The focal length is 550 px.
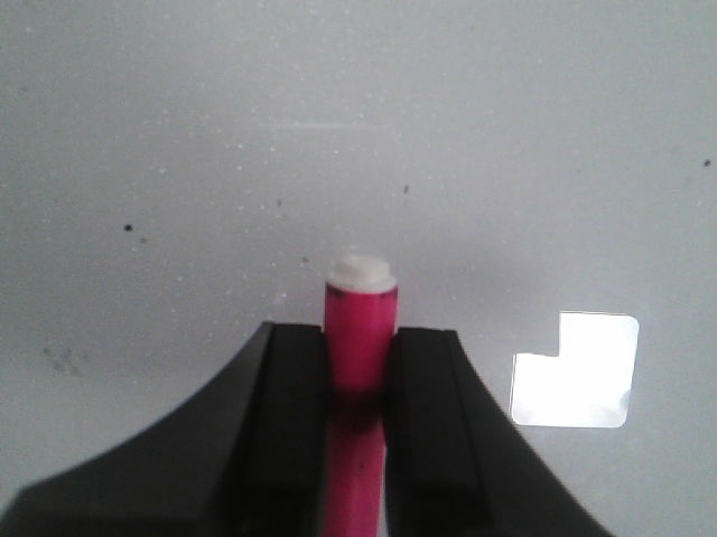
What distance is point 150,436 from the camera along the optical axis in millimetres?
76

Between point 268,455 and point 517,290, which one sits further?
point 517,290

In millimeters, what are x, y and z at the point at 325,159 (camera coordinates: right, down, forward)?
(-8, -20, 128)

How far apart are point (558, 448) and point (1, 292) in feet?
0.462

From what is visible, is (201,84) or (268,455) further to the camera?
(201,84)

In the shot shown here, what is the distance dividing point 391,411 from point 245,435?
33 millimetres

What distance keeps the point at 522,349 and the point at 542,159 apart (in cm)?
4.6

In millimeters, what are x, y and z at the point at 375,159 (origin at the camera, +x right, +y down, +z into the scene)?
(4, -20, 128)

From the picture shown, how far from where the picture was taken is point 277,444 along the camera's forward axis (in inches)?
3.14

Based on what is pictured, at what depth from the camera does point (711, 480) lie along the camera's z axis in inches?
5.56

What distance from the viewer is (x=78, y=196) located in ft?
0.422

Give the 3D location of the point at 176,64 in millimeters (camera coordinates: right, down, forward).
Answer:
(-41, -40, 125)

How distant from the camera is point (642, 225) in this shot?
131mm

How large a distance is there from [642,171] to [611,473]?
0.076 m

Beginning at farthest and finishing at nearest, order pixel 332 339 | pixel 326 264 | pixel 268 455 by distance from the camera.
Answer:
pixel 326 264 → pixel 332 339 → pixel 268 455

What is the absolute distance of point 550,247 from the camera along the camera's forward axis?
132 mm

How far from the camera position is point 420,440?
80mm

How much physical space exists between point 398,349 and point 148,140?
7.4 cm

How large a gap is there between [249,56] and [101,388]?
8.7cm

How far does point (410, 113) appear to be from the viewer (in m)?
0.127

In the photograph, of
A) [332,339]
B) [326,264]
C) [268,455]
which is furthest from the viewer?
[326,264]

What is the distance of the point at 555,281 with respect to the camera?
0.133 metres

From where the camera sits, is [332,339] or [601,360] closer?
[332,339]
